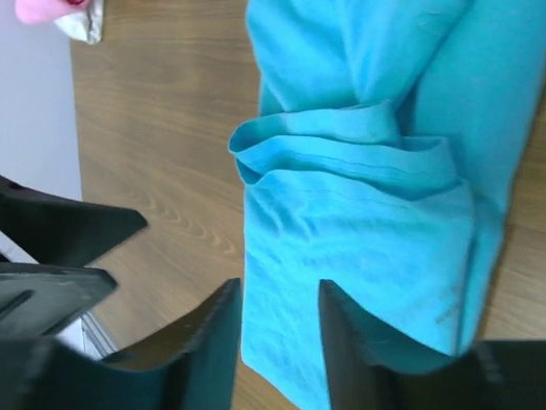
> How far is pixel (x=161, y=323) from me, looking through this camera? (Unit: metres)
approx. 0.510 m
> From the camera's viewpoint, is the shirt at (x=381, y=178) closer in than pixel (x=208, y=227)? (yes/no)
yes
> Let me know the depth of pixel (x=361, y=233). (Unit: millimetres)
approx. 218 mm
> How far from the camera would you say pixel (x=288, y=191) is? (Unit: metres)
approx. 0.258 m
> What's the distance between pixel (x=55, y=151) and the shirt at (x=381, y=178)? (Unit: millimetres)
approx. 658 mm
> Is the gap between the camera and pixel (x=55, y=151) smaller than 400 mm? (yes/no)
no
